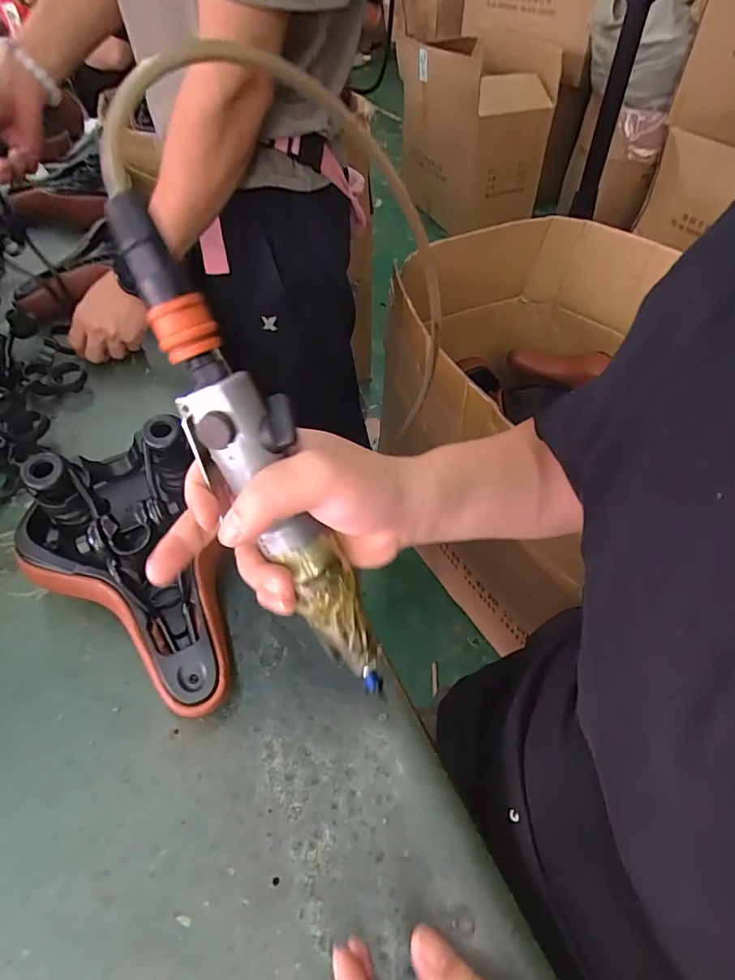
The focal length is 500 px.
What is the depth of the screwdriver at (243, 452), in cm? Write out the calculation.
Opposite edges: (113, 196), (379, 690)
Real span across the view ≈ 30.6 cm
Apparent span = √((379 - 113)² + (690 - 196)²) = 561 px
Distance = focal length × real span / apparent span = 500 × 30.6 / 561 = 27.3 cm
